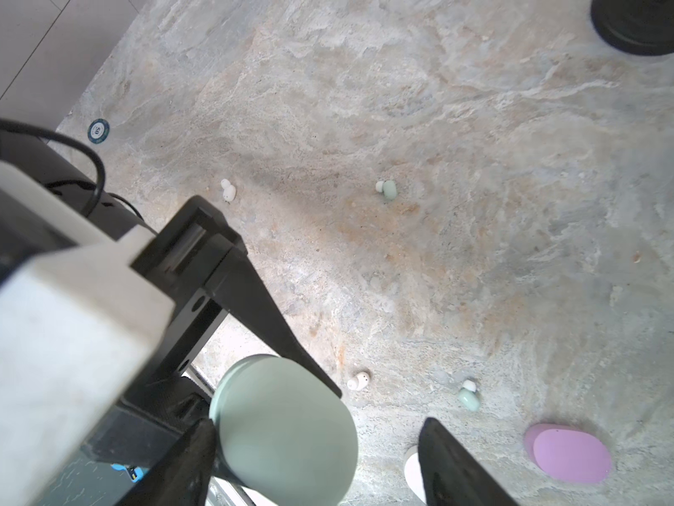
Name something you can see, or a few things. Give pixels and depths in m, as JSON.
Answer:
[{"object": "table", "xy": [490, 131], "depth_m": 0.362}]

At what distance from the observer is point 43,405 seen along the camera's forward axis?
40 millimetres

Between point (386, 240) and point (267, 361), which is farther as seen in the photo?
point (386, 240)

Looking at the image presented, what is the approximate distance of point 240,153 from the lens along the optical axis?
40.2 centimetres

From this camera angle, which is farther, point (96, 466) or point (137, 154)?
point (137, 154)

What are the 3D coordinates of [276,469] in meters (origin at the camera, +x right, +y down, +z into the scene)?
(-0.021, 0.069, 0.091)

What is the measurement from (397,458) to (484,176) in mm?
312

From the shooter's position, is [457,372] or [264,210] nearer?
[457,372]

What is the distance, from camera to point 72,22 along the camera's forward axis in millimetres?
468

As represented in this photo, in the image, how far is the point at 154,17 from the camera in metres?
0.475

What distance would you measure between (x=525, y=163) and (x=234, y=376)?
1.243ft

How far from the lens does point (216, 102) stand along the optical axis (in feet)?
1.395

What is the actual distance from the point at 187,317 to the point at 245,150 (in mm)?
338

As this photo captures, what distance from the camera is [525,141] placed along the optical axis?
354 millimetres

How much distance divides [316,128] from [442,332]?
289mm

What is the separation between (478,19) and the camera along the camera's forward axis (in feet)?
1.290

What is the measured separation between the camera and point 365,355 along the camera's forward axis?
327mm

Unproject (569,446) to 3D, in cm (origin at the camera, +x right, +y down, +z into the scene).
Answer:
(21.1, 16.5, 26.8)
